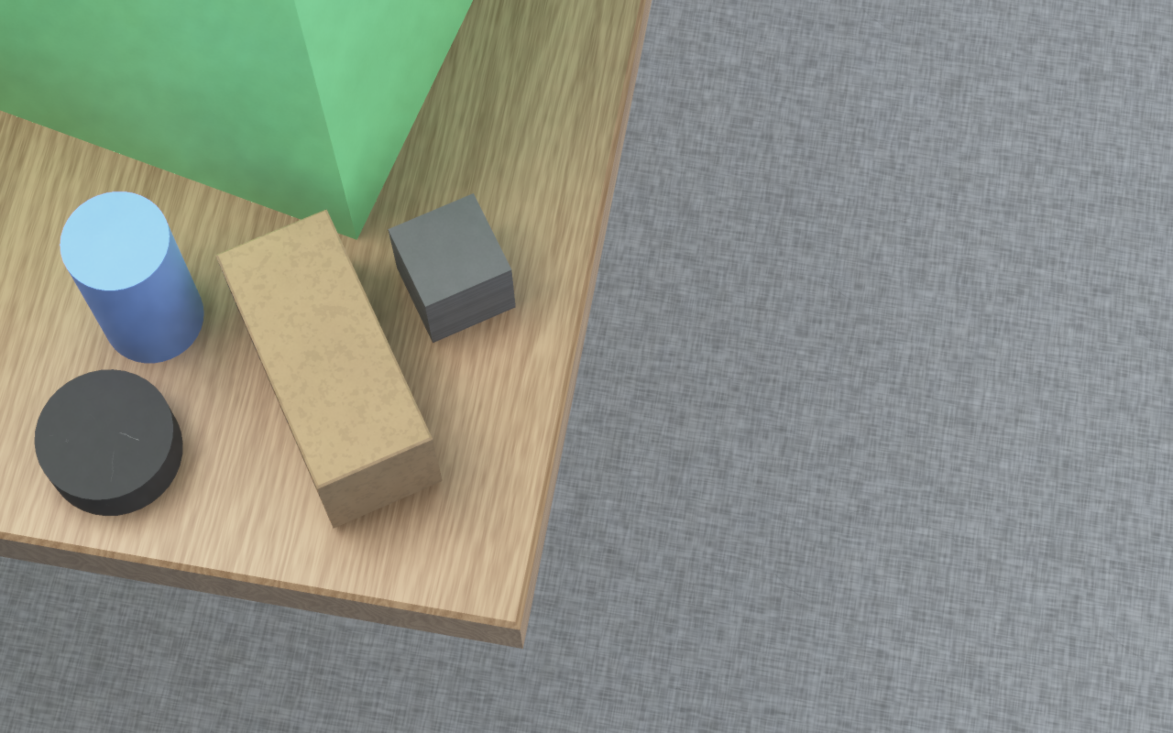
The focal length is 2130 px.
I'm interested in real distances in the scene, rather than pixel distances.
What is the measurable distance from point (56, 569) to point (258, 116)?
0.772 meters

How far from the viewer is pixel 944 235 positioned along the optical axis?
4.939ft

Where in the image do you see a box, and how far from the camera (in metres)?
(331, 368), 0.722 metres

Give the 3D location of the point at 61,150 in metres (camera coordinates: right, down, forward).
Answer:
(-0.199, -0.082, 0.805)

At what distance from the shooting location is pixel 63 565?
0.771m

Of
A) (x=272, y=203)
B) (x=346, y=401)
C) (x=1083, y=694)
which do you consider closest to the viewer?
(x=346, y=401)

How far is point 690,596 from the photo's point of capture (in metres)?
1.409

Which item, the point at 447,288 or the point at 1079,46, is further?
the point at 1079,46

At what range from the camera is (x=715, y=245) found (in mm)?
1505

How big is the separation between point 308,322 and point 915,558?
77.1 centimetres

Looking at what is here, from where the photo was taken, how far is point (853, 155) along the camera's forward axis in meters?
1.530

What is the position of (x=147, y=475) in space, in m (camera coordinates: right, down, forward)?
(-0.152, 0.038, 0.737)

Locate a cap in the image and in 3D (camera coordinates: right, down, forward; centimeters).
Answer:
(108, 443), at (-16.7, 2.7, 74.1)

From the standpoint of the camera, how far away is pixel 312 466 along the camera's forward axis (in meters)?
0.709

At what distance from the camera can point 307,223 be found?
74.3cm

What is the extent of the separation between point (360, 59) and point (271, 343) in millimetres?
101

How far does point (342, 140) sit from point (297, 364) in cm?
7.8

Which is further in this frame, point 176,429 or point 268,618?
point 268,618

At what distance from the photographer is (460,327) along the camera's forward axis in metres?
0.773
